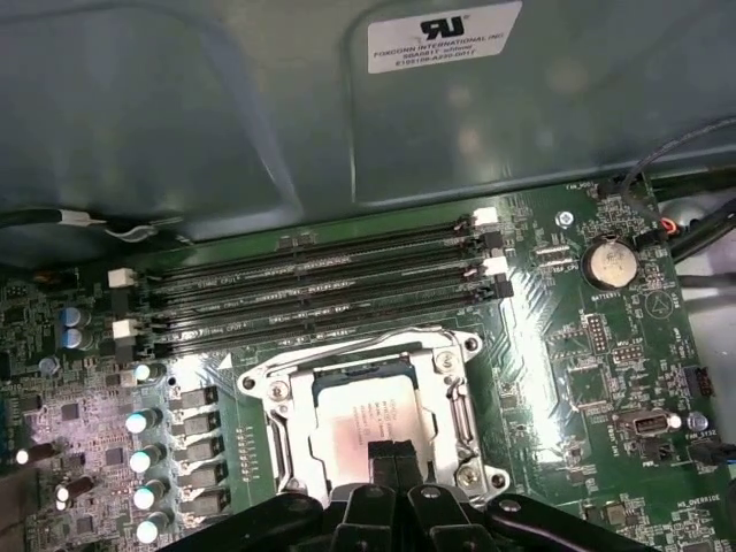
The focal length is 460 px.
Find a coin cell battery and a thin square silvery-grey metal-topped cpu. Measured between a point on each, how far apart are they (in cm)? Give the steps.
Coin cell battery: pixel (610, 262), depth ≈ 19.3 cm
Thin square silvery-grey metal-topped cpu: pixel (370, 405), depth ≈ 18.1 cm
Difference in the image plane ≈ 11.7 cm
Depth difference = 19.3 - 18.1 = 1.2 cm
Distance = √(difference in the image plane² + depth difference²) = √(11.7² + 1.2²) = 11.8 cm
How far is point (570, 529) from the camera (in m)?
0.093
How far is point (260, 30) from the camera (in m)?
0.083
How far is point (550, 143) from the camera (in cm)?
16.0
